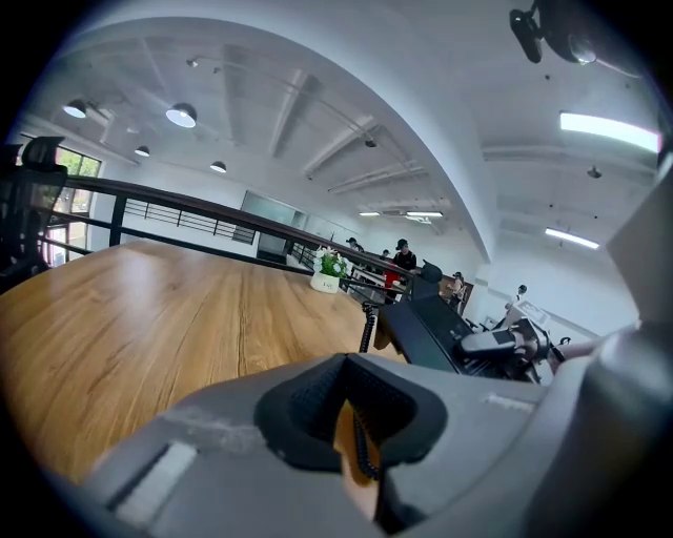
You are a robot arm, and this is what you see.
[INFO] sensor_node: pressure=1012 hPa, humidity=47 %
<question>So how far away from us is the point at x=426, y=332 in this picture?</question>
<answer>roughly 0.6 feet</answer>
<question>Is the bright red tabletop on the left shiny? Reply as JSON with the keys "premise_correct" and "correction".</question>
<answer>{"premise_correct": false, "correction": "The tabletop is not bright red; it is brown with a wood grain."}</answer>
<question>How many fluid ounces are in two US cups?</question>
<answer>Two US cups hold 16 US fluid ounces.</answer>
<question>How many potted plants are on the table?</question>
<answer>There is one potted plant on the table.</answer>
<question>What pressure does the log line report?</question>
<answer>1012 hPa</answer>
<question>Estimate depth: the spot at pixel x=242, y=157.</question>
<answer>roughly 12.5 feet</answer>
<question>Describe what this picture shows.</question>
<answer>A wide-angle view of a large, white-walled indoor space with a table close to the camera, railings behind it, ceiling lights above, and people and equipment in the background.</answer>
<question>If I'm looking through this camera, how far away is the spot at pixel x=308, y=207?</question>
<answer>roughly 16.8 feet</answer>
